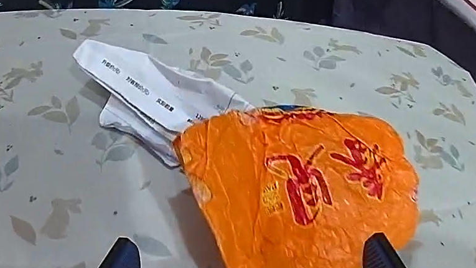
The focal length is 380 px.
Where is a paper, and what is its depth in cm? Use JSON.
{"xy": [155, 100], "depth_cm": 20.3}
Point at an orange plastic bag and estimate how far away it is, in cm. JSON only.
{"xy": [290, 189], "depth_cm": 16.6}
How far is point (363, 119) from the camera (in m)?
0.198
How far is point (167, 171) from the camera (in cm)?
19.9
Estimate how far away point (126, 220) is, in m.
0.177
